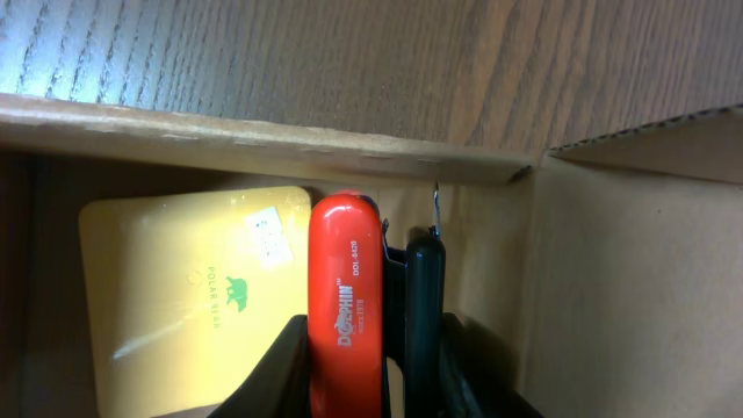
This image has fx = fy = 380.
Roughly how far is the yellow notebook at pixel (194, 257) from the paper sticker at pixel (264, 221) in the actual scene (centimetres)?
About 2.8 centimetres.
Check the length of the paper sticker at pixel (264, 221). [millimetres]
I'd guess 22 millimetres.
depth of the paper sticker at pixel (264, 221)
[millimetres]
It's 145 millimetres away.
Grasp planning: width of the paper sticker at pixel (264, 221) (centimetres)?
roughly 1.1 centimetres
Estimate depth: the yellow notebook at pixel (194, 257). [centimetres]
Its depth is about 13.9 centimetres.
